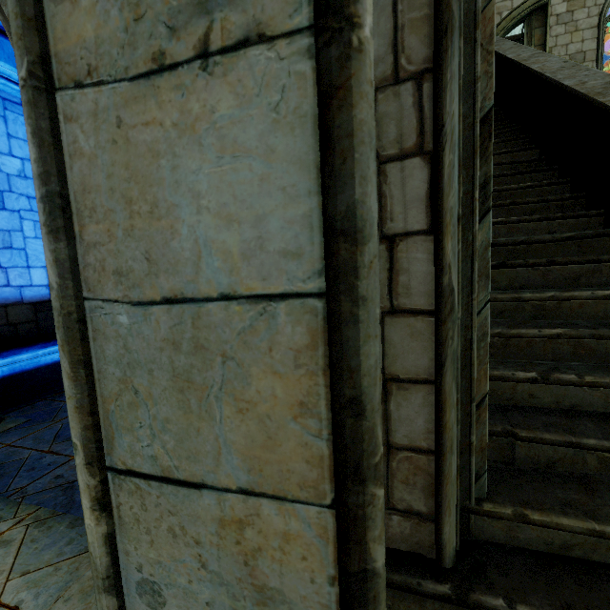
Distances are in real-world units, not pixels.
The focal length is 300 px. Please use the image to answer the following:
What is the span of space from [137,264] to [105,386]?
0.37 m

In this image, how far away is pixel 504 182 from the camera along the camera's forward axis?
3.91 metres

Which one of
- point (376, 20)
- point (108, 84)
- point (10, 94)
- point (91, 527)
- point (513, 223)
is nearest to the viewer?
point (108, 84)

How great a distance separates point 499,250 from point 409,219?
2219 millimetres

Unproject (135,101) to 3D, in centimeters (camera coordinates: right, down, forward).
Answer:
(-39, -47, 71)

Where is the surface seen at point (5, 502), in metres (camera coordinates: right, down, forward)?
(-2.92, 1.93, 2.97)

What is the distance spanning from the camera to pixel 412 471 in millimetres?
1433

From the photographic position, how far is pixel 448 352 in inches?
50.8

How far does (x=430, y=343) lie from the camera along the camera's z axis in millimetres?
1331

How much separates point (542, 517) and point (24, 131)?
8866 mm

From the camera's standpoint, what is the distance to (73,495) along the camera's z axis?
300 centimetres

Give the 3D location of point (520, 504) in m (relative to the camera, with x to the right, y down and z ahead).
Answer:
(1.05, 0.97, 1.48)

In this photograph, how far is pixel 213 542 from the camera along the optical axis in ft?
2.66

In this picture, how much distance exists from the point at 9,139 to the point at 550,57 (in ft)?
30.1

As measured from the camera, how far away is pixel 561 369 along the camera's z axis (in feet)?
6.53

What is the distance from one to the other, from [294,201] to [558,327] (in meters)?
2.42

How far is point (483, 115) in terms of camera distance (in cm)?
132

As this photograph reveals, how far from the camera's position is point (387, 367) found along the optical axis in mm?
1409

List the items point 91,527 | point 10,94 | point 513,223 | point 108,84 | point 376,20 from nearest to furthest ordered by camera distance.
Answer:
point 108,84
point 91,527
point 376,20
point 513,223
point 10,94

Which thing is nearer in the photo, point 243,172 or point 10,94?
point 243,172

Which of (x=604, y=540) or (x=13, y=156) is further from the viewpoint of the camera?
(x=13, y=156)

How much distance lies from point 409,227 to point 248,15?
0.92 metres

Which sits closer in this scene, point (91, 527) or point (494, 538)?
point (91, 527)
